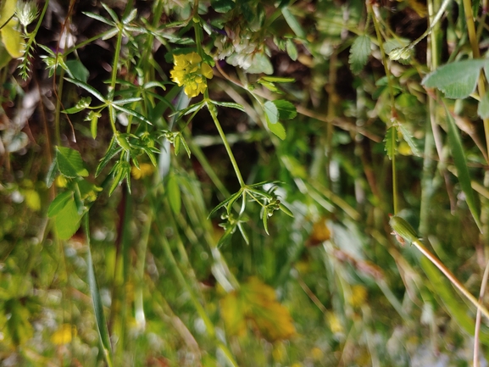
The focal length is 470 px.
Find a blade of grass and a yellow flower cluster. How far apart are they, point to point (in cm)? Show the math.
Blade of grass: at (462, 167), depth ≈ 13.2 cm
Yellow flower cluster: at (191, 73), depth ≈ 11.7 cm
Offset across the image ≈ 7.7 cm
Depth offset = 13.2 - 11.7 = 1.5 cm
Straight-line distance = √(offset across the image² + depth offset²) = √(7.7² + 1.5²) = 7.8 cm
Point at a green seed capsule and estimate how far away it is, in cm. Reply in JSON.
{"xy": [402, 230], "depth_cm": 12.5}
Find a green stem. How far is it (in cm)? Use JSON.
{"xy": [225, 141], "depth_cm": 11.5}
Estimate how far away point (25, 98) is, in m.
0.166
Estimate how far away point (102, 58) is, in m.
0.167
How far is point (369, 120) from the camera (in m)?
0.187
